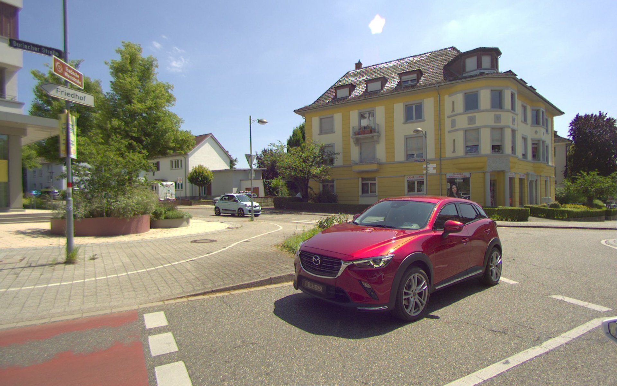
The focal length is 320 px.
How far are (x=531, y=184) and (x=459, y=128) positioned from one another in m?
12.4

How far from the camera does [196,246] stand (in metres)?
8.24

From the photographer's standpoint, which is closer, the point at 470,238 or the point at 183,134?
the point at 470,238

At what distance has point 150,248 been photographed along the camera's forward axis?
7833 mm

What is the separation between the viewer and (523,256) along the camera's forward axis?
7956 millimetres

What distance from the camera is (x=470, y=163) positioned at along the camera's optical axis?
87.4ft

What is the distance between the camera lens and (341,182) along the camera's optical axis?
3310cm

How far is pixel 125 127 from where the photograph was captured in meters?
23.4

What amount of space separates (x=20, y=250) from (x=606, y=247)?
15.1 metres

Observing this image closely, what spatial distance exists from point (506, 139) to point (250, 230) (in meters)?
24.1

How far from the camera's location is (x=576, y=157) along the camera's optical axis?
44.8 metres

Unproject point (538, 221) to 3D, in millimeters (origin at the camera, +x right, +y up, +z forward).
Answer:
(13234, -1452, 18375)

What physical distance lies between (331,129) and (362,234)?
3001cm

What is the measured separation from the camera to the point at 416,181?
113 ft

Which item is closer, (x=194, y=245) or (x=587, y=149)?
(x=194, y=245)

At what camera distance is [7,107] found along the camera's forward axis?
15.2m

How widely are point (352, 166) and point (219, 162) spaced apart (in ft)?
88.1

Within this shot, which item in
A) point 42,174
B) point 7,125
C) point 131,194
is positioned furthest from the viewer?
point 42,174

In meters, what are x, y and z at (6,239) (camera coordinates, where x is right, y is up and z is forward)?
(-8.44, -1.17, 8.77)

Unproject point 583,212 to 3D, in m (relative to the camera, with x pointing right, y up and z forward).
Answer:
(20.72, -1.26, 24.04)

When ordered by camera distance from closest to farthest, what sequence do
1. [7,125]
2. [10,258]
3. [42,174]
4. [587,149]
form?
[10,258], [7,125], [587,149], [42,174]

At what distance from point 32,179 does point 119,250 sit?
8183cm

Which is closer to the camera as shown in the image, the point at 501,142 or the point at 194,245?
the point at 194,245
